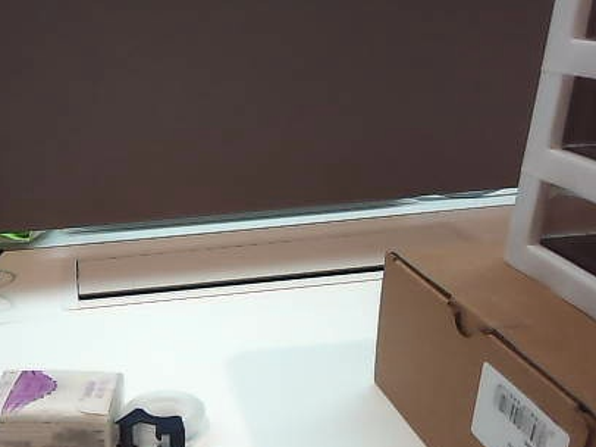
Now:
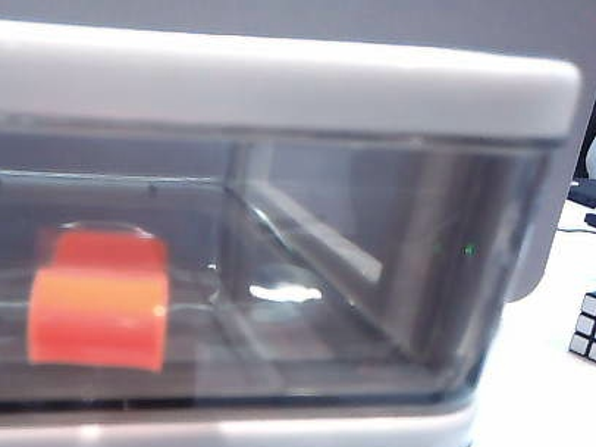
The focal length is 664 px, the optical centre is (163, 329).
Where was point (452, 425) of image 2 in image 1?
out of view
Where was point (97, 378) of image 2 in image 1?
out of view
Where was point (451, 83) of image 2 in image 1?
out of view
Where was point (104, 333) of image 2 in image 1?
out of view
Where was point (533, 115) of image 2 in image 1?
out of view
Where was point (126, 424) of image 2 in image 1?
out of view
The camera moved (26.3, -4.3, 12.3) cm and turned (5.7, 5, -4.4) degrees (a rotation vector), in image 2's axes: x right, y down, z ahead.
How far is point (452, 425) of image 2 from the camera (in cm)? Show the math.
In image 1: out of view, so can't triangulate
Depth by eye ≈ 11.1 cm
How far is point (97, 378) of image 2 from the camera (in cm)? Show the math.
In image 1: out of view, so can't triangulate
Depth by eye ≈ 10.0 cm
